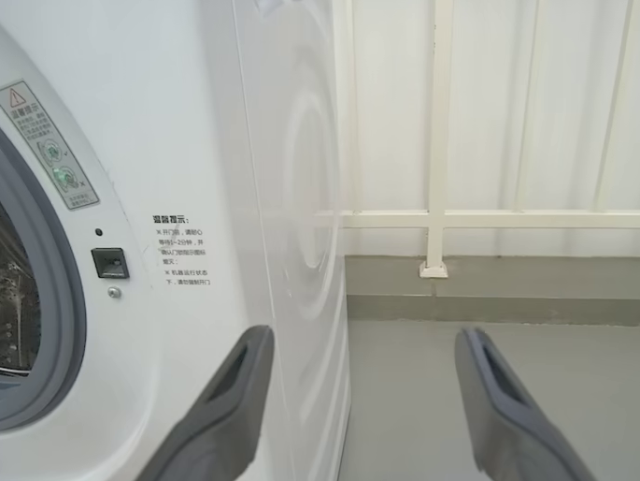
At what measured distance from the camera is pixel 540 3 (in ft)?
3.47

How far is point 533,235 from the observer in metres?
1.29

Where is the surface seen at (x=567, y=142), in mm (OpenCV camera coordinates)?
(629, -248, 1166)

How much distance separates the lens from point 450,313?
114.1 centimetres

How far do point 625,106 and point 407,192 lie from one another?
56.9cm

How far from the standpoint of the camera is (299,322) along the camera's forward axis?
1.427ft

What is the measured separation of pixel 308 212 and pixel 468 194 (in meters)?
0.88

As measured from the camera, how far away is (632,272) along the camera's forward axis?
1169mm

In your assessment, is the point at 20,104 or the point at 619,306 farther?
the point at 619,306

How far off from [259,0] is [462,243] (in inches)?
43.64

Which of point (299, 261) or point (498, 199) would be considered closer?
point (299, 261)

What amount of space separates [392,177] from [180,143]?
103.4 centimetres

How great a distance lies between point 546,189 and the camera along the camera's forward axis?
120.8 cm

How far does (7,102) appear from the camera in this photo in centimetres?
30.2

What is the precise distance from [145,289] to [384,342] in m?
0.82

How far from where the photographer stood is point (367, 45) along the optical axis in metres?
1.18

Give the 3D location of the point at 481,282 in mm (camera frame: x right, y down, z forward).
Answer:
(426, 111, 1187)

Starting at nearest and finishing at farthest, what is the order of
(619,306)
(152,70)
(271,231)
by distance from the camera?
1. (152,70)
2. (271,231)
3. (619,306)

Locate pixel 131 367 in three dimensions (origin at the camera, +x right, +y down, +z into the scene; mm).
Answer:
(-147, 99, 354)

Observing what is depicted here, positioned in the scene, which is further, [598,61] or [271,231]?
[598,61]

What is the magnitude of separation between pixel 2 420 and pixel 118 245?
22.6cm

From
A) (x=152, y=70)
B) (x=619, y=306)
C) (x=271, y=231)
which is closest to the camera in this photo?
(x=152, y=70)

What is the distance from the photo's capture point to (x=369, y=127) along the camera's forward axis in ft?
4.06
